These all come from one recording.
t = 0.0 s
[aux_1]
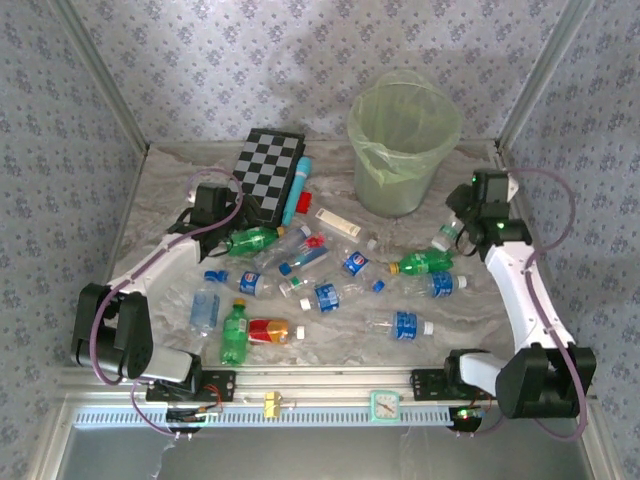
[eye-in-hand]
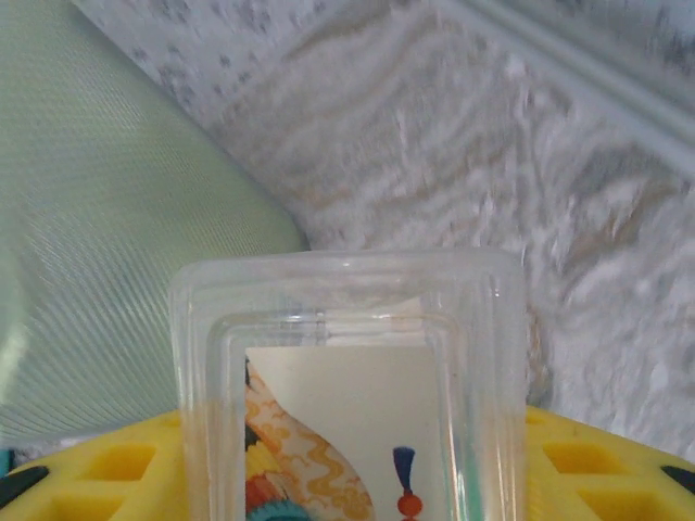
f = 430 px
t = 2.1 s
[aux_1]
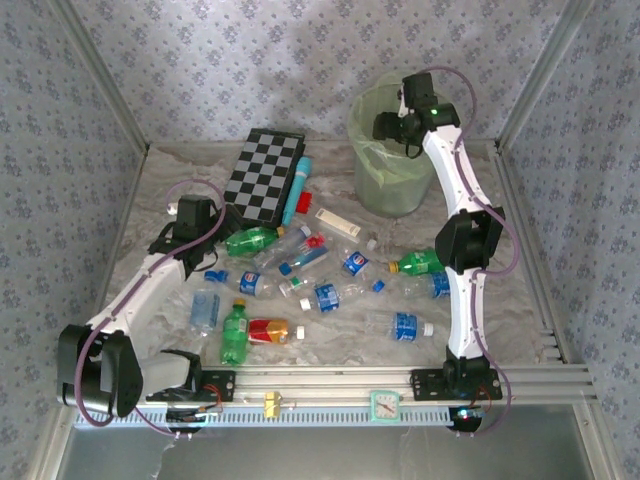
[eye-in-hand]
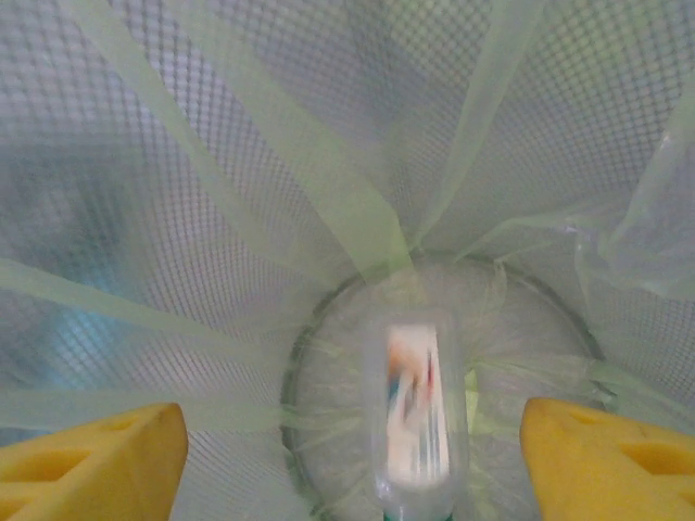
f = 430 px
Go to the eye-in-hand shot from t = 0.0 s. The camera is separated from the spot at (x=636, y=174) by twenty-eight centimetres.
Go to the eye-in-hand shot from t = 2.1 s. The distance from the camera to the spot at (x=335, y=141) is fourteen centimetres.
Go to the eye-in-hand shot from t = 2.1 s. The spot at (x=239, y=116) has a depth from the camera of twelve centimetres.
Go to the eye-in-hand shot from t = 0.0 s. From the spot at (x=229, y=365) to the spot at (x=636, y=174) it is thirty centimetres.
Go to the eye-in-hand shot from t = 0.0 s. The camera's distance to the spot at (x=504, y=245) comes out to thirty centimetres.
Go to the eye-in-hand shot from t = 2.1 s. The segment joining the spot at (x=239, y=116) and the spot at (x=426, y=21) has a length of six centimetres.
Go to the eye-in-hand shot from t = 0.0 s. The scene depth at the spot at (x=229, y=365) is seven centimetres.
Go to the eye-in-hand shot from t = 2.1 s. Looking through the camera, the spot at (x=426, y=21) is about eleven centimetres away.
